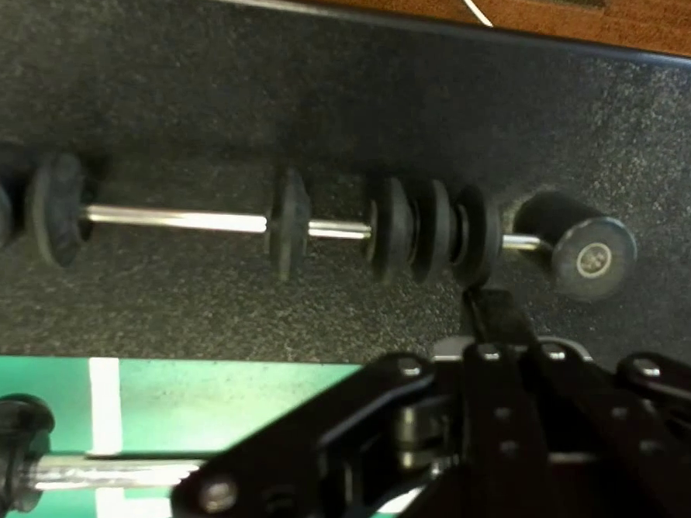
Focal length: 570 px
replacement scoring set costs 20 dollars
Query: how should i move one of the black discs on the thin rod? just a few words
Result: slide it gently along the rod
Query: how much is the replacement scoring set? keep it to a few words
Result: 20 dollars
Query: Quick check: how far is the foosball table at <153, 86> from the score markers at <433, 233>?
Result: Approximately 8.8 centimeters.
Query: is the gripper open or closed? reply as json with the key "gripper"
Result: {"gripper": "closed"}
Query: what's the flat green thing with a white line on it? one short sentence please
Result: it's the playing field of a foosball table.
